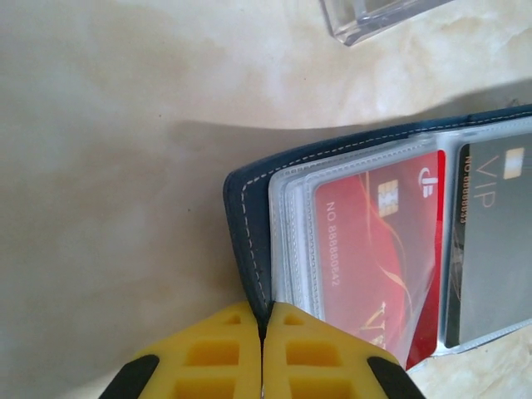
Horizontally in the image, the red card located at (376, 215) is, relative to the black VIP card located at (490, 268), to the left.
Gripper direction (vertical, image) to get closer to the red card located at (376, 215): up.
